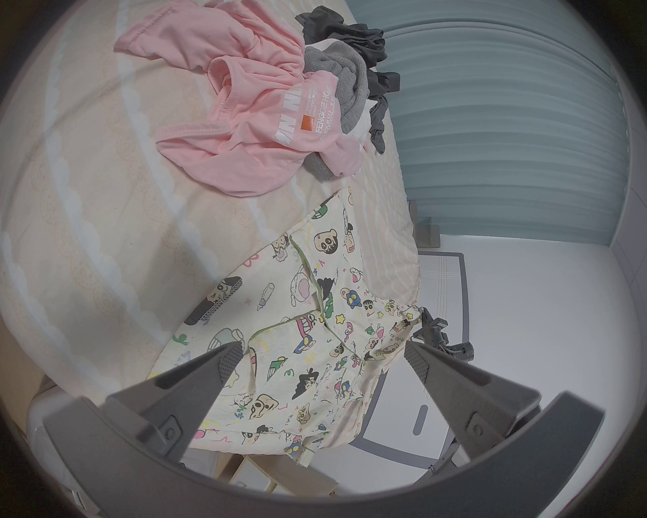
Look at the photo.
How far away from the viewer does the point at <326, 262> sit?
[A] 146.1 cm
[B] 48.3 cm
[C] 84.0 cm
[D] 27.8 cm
D
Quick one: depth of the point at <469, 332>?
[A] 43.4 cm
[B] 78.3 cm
B
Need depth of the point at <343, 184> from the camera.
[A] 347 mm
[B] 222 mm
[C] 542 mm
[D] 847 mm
A
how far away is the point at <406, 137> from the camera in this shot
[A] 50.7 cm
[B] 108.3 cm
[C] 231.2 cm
B
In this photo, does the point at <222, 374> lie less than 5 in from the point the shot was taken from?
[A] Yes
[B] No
A
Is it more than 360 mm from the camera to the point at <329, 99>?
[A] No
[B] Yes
A
